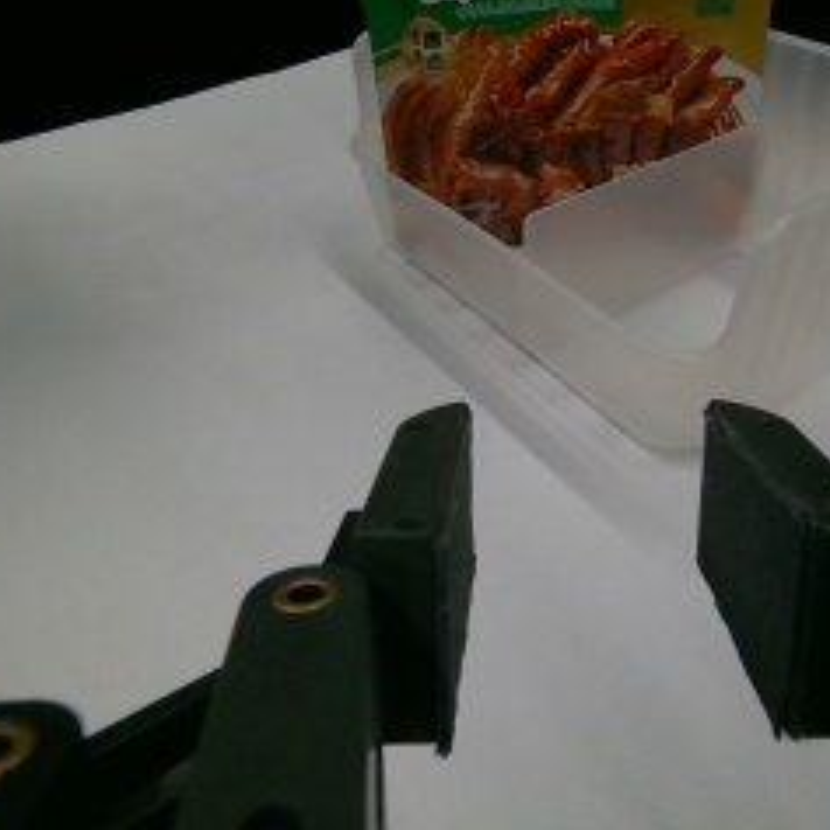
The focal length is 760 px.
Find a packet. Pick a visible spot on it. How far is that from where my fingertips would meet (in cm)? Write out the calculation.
Where the fingertips would meet: pixel (584, 453), depth ≈ 11.2 cm
Packet: pixel (548, 89), depth ≈ 30.2 cm
Ahead = object depth - fingertip depth = 30.2 - 11.2 = 19.0 cm
Right of the fingertips ≈ 0.1 cm
Down from the fingertips ≈ -13.4 cm
Straight-line distance = √(ahead² + right² + down²) = √(19.0² + 0.1² + (-13.4)²) = 23.3 cm
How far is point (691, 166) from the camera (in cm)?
30.0
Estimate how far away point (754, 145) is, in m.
0.318
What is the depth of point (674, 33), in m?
0.291
